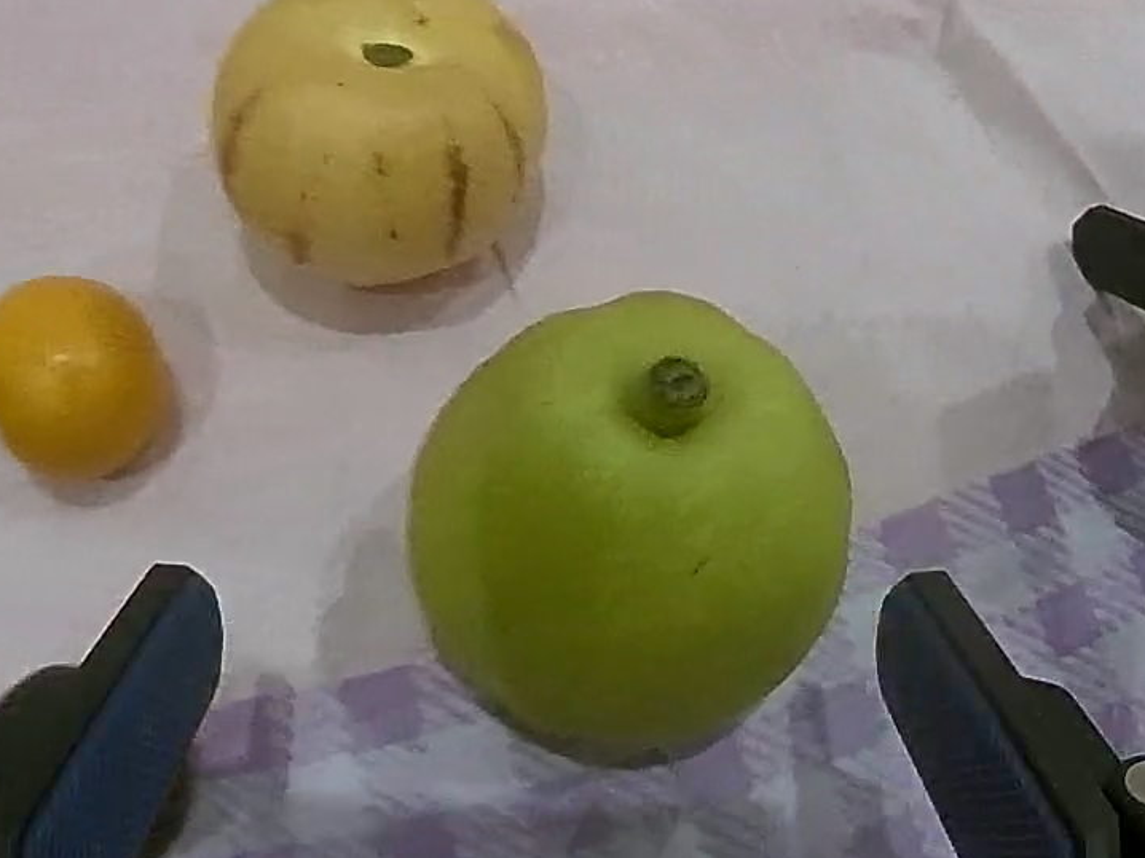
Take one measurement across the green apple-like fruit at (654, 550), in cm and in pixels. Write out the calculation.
Physical span: about 6.0 cm
Opposite edges: (474, 370), (784, 680)
Apparent span = sqrt((784 - 474)^2 + (680 - 370)^2) = 438 px
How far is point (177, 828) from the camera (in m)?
0.143
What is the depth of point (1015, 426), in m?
0.188
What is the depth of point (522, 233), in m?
0.208
